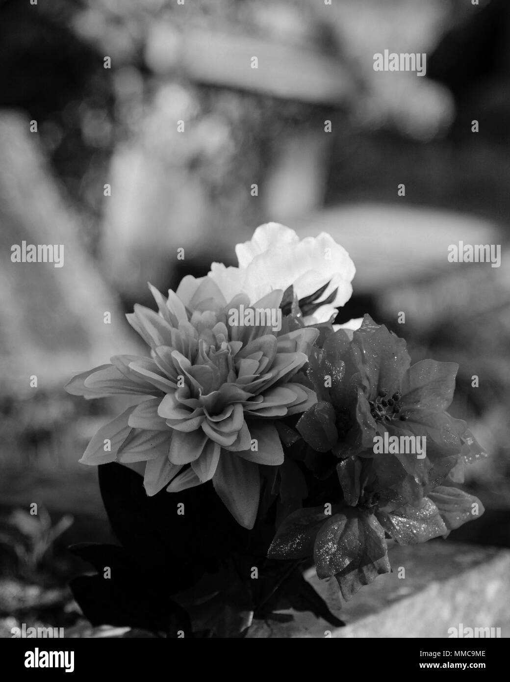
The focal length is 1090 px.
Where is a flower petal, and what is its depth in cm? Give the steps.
Position in the image: (107, 435)
Opposite edges: (88, 463), (132, 407)
Apparent size = sqrt((132 - 88)^2 + (463 - 407)^2) = 71 px
Actual size ≈ 4.2 cm
Depth = focal length * actual size / apparent size = 1090 * 4.2 / 71 = 64.5 cm
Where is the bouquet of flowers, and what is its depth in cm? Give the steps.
Position in the image: (264, 448)
Opposite edges: (114, 622), (373, 322)
Apparent size = sqrt((373 - 114)^2 + (622 - 322)^2) = 396 px
Actual size ≈ 23.1 cm
Depth = focal length * actual size / apparent size = 1090 * 23.1 / 396 = 63.6 cm
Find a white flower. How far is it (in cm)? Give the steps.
Position in the image: (289, 269)
Opposite edges: (213, 263), (354, 273)
Apparent size = sqrt((354 - 213)^2 + (273 - 263)^2) = 141 px
Actual size ≈ 9.0 cm
Depth = focal length * actual size / apparent size = 1090 * 9.0 / 141 = 69.6 cm
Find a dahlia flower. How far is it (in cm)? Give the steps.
Position in the image: (202, 394)
Opposite edges: (145, 488), (276, 290)
Apparent size = sqrt((276 - 145)^2 + (488 - 290)^2) = 237 px
Actual size ≈ 13.6 cm
Depth = focal length * actual size / apparent size = 1090 * 13.6 / 237 = 62.5 cm
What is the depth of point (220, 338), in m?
0.63
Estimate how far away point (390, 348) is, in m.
0.64
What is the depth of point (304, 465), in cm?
64.6
